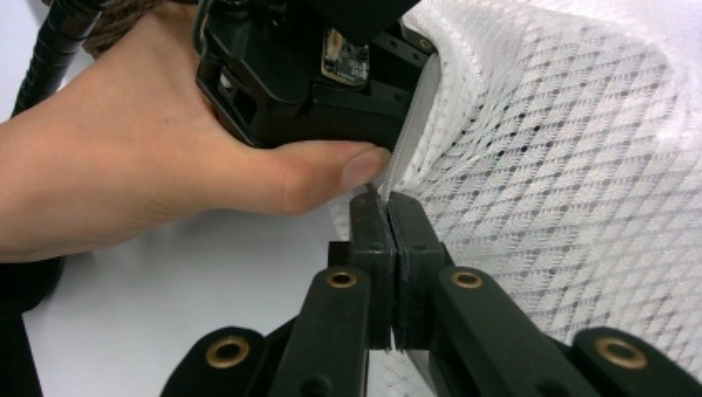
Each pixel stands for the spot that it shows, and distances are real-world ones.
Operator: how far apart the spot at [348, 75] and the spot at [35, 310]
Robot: About 0.209 metres apart.
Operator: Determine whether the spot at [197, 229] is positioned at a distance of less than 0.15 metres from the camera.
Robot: No
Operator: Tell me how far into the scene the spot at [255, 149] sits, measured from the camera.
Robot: The spot at [255, 149] sits about 0.090 metres away.
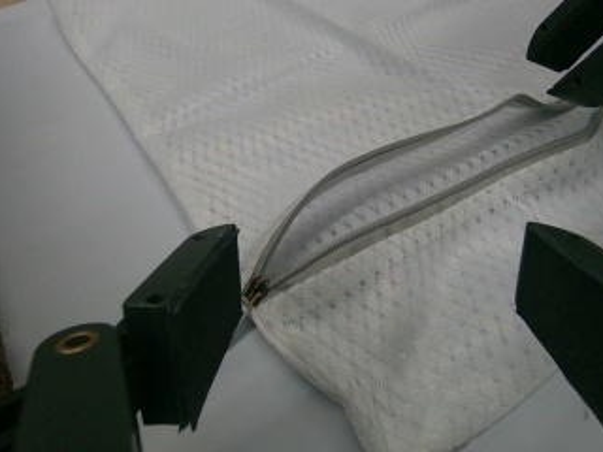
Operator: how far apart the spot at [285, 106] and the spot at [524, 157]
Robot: About 0.119 metres apart.
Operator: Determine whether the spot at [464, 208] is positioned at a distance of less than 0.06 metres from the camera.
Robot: No
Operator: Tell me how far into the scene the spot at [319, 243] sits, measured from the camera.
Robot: The spot at [319, 243] sits about 0.158 metres away.
